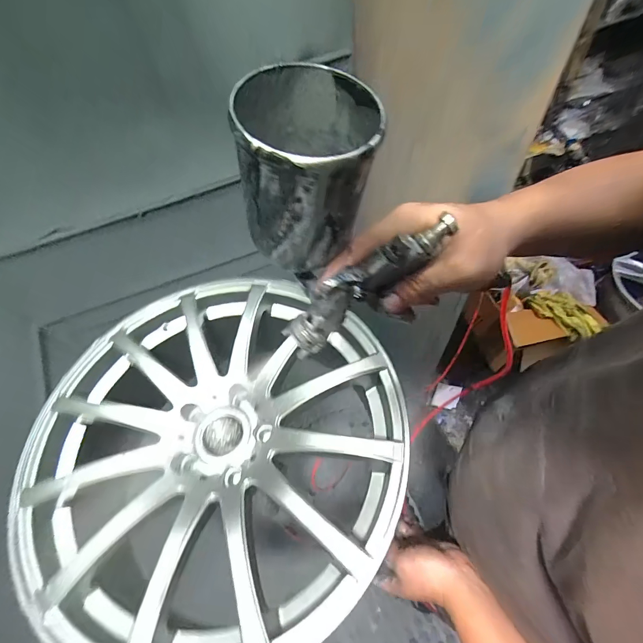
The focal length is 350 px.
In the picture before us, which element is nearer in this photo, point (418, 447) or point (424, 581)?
point (424, 581)

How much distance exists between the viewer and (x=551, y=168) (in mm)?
1198

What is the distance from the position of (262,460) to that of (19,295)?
1.174 m

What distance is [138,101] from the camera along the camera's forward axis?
754 millimetres

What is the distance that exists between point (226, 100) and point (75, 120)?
0.385 m

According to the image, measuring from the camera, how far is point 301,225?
199 mm

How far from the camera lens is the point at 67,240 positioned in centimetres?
111.3

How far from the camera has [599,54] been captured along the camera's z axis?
1725mm

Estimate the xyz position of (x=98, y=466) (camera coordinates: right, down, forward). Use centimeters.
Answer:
(-27.6, 18.0, 43.8)

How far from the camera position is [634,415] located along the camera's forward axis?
0.244 meters

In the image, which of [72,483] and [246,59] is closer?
[72,483]

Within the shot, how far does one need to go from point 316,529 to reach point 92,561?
9.97 inches

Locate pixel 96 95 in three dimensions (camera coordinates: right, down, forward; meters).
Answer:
(-0.477, -0.478, 0.750)

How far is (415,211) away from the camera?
24.4 centimetres

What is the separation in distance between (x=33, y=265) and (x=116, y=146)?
1.765 feet

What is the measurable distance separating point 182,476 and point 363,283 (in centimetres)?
37.1

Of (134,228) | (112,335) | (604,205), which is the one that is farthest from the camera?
(134,228)

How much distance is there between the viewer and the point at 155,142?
34.07 inches

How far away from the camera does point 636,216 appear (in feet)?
1.066

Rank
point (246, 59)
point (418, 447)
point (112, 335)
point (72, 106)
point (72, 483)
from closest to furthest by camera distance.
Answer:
point (72, 483)
point (112, 335)
point (246, 59)
point (72, 106)
point (418, 447)

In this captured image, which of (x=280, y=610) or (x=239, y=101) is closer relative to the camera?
(x=239, y=101)

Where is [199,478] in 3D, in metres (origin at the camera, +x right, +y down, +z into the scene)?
(-0.157, 0.201, 0.456)

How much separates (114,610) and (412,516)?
1099 millimetres
